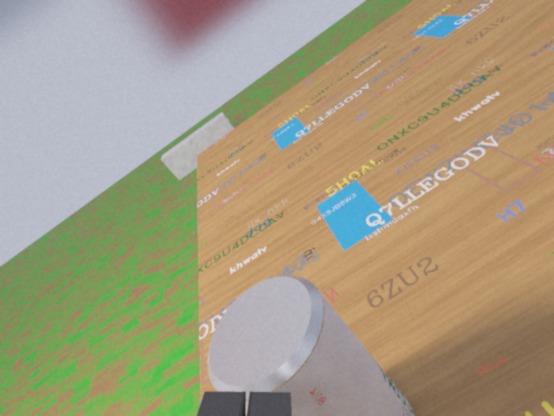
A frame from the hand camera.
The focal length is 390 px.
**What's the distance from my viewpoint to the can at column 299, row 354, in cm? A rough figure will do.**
16 centimetres

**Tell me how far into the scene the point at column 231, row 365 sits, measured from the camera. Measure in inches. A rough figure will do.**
7 inches

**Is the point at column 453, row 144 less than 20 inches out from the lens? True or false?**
true

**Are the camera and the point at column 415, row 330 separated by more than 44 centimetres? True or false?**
false

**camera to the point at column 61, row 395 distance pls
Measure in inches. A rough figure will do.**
71 inches

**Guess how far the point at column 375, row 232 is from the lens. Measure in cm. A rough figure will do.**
37 centimetres

